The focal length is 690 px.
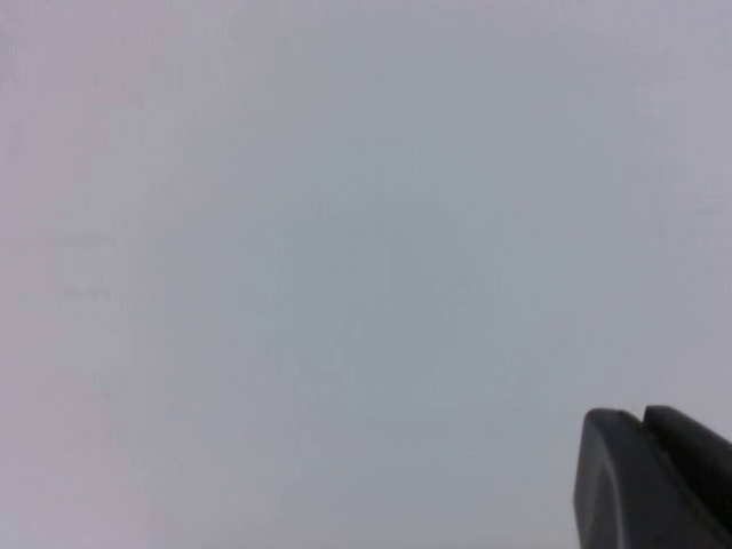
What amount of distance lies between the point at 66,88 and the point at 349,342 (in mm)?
298

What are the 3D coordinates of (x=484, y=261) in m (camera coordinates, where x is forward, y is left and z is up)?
(0.584, -0.104, 0.019)

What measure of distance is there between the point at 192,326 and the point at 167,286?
39mm

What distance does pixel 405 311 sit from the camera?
58.5 centimetres

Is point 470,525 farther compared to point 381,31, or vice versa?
point 470,525

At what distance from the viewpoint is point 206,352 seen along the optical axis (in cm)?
57.7

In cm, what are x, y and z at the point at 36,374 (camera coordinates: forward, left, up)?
(57.0, 26.6, -7.4)

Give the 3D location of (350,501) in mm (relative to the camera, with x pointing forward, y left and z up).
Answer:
(605, 10, -190)

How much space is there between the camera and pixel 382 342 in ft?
1.929

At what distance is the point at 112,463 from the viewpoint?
584 mm

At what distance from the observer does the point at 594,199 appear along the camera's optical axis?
0.581m

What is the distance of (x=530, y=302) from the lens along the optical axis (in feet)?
1.941

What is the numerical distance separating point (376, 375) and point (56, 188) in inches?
11.78

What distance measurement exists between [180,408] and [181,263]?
0.123 meters

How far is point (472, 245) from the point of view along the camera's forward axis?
1.906 feet

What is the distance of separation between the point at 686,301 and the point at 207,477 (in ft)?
1.435

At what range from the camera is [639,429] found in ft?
0.331

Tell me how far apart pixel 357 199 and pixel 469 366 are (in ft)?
0.569

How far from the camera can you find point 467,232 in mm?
579
